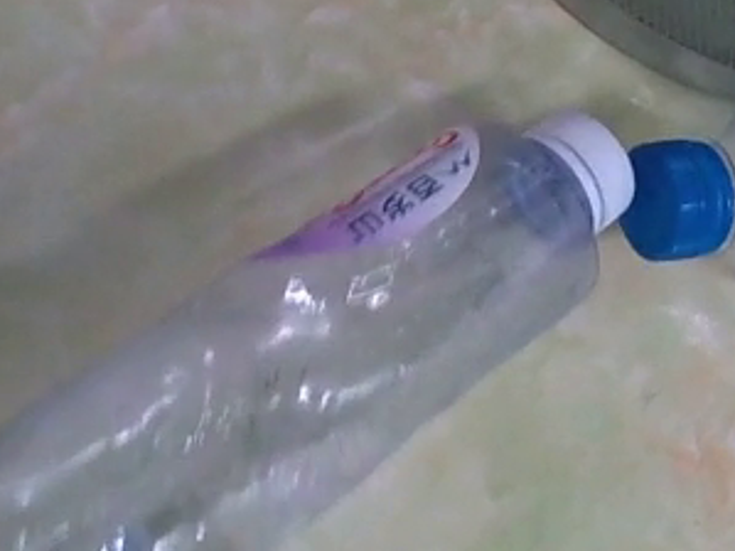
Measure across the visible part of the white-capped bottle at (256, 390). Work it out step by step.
Real span ≈ 5.0 cm
Opposite edges: (192, 300), (336, 500)
Span in pixels = √((336 - 192)² + (500 - 300)²) = 246 px
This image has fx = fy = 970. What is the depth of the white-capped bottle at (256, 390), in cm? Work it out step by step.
Distance = focal length · real span / span in pixels = 970 · 5.0 / 246 = 19.7 cm
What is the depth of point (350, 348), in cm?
19.4
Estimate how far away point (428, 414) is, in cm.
20.9
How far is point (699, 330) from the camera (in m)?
0.280
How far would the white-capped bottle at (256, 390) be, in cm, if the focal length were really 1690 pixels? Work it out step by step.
Distance = focal length · real span / span in pixels = 1690 · 5.0 / 246 = 34.3 cm
